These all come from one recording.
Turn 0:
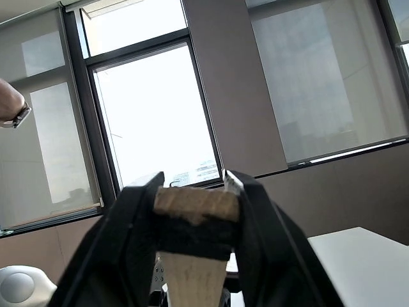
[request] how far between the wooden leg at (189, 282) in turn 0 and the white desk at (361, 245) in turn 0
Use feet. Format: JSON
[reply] {"result_ft": 2.6}
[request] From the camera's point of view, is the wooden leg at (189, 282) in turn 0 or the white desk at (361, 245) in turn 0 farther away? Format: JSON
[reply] {"result": "white desk"}
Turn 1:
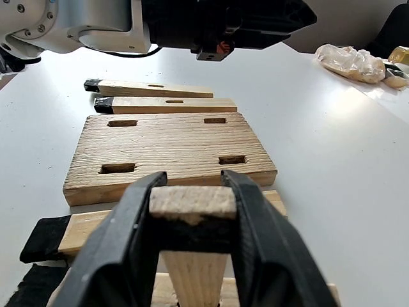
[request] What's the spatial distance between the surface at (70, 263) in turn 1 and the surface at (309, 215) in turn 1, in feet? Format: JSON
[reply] {"result_ft": 0.8}
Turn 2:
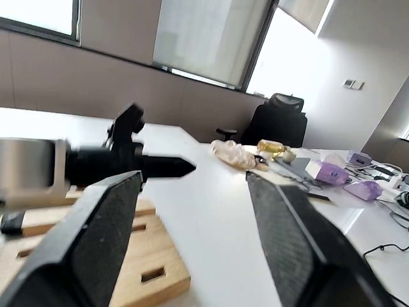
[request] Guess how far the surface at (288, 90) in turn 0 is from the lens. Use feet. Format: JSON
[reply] {"result_ft": 5.0}
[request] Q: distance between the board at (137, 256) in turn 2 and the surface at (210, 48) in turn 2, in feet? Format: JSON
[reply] {"result_ft": 5.8}
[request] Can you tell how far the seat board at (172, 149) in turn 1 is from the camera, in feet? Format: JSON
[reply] {"result_ft": 0.8}
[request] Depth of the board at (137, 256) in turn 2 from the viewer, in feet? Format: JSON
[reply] {"result_ft": 0.9}
